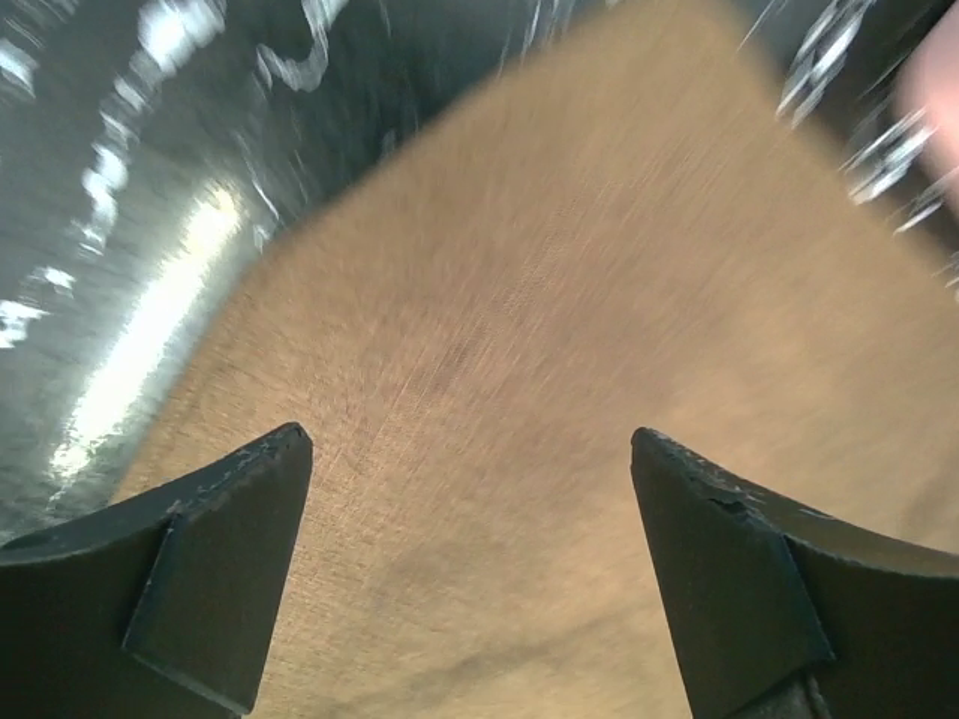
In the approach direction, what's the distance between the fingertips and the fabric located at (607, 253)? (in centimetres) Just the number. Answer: 12.8
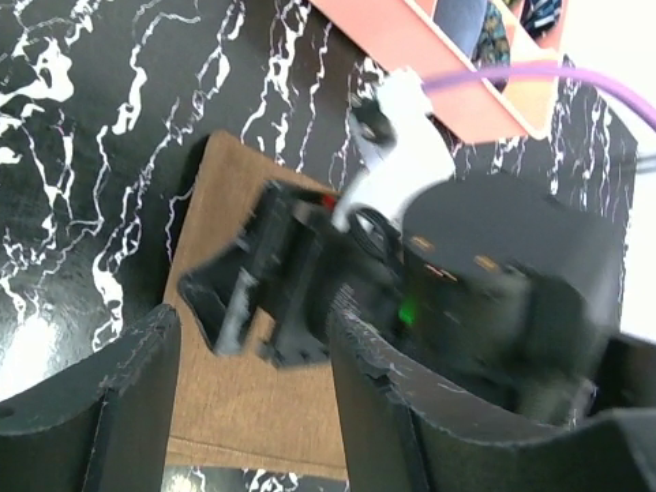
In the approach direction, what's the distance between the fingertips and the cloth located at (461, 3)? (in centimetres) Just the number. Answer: 39.6
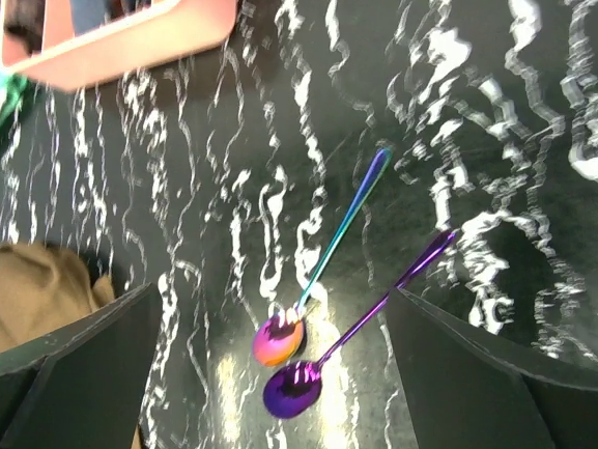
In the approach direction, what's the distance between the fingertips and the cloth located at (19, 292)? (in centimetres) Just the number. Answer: 17.1
